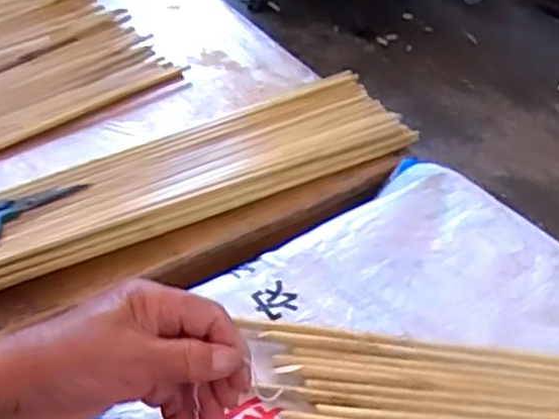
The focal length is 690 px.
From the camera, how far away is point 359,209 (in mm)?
688

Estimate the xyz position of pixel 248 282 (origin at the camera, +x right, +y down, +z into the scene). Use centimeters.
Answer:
(-2.8, 6.6, 62.1)

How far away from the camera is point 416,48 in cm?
139.0

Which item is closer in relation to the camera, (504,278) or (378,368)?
(378,368)

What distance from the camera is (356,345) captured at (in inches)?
22.45

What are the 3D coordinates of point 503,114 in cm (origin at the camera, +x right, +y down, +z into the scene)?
(41.4, -17.5, 128.3)

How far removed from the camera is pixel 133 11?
103.3 cm

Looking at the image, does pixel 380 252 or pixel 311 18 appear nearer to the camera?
pixel 380 252

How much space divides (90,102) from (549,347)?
2.019 feet

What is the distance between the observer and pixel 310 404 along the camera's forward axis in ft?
1.752

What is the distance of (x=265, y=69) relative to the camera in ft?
3.153

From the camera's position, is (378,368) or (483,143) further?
(483,143)

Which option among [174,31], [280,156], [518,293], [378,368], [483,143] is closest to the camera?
[378,368]

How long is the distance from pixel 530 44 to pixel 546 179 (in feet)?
1.218

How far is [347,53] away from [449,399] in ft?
3.242

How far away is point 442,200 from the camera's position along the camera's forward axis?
0.701 m

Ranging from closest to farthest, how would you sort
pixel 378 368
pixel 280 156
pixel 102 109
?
pixel 378 368 → pixel 280 156 → pixel 102 109

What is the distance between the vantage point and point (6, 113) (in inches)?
34.41

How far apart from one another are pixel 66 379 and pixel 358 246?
1.260 feet

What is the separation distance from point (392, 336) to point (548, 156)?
73.0 cm

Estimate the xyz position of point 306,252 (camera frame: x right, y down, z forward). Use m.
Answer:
(0.026, 0.041, 0.647)

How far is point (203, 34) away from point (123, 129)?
239 mm

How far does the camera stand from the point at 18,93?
900 millimetres
